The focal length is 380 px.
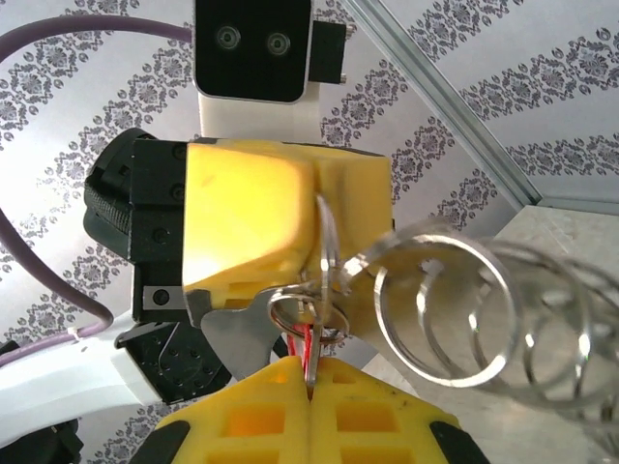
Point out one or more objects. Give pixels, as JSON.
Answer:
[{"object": "small silver split ring", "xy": [304, 305]}]

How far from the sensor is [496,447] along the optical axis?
0.40 m

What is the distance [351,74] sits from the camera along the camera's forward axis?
2.189ft

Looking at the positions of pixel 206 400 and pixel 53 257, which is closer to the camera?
pixel 206 400

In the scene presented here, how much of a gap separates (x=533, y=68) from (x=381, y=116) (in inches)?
10.07

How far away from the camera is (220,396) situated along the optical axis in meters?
0.07

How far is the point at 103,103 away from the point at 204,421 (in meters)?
0.70

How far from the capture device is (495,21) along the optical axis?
472mm

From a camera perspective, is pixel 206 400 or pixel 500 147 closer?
pixel 206 400

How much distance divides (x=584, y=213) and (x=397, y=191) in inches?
11.48

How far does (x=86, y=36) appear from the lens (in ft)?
1.99

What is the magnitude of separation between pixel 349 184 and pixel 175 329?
181mm

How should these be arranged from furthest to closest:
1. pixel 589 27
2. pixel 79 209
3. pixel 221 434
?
pixel 79 209 > pixel 589 27 > pixel 221 434

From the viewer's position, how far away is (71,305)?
0.68 m

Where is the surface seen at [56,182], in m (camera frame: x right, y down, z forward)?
(-0.430, -0.092, 0.640)

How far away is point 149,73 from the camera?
630mm

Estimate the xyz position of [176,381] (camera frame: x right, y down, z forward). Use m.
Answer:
(-0.083, 0.091, 0.236)

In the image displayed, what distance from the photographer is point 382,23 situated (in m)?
0.64
